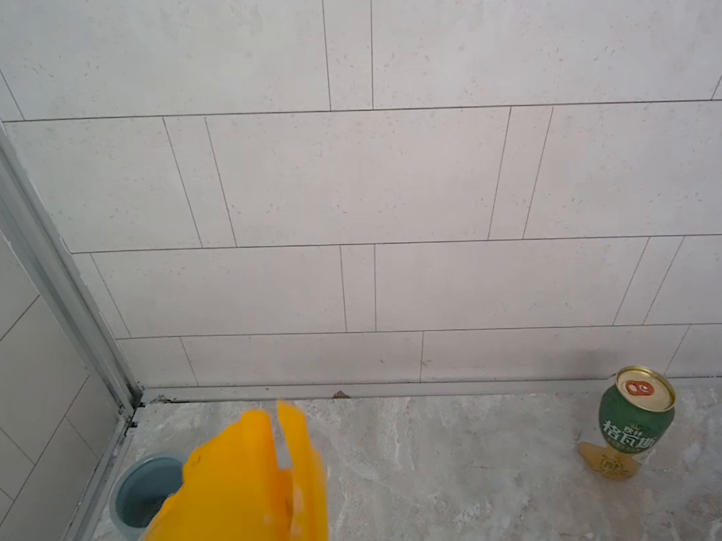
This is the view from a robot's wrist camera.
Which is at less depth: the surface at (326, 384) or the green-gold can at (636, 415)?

green-gold can at (636, 415)

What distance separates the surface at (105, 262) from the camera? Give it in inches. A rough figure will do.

20

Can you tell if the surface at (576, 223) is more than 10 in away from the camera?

Yes

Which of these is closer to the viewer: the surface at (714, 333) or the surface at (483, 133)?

surface at (483, 133)

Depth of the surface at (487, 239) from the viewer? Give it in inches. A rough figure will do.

20

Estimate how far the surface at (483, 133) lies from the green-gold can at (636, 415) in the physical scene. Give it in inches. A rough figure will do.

12

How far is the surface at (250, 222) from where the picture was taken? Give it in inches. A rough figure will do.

19

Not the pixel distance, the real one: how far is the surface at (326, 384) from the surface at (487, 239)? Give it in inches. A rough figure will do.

11

